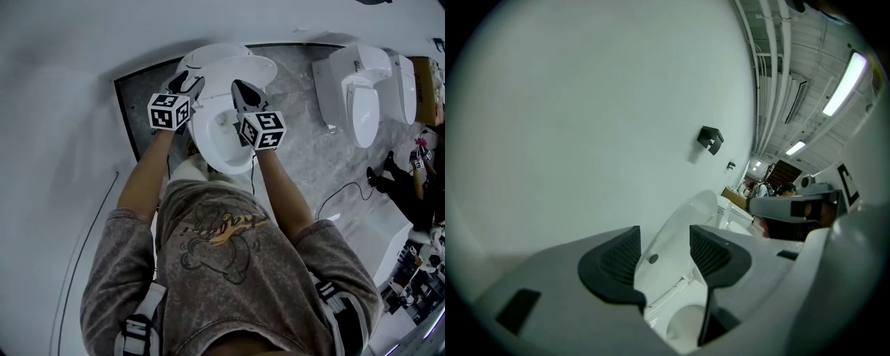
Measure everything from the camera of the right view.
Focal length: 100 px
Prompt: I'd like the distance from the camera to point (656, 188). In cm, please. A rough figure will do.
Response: 54 centimeters

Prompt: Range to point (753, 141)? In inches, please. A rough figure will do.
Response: 111 inches

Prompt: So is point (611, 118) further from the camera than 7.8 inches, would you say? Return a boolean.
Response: True

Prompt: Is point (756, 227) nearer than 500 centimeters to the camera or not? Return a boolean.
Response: True

